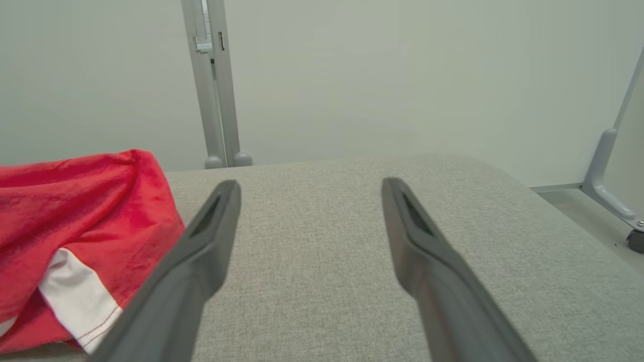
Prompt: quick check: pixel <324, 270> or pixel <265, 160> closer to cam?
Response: Going with pixel <324, 270>.

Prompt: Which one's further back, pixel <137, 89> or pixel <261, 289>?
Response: My answer is pixel <137, 89>.

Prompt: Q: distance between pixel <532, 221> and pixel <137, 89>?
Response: Somewhere around 70.3 cm.

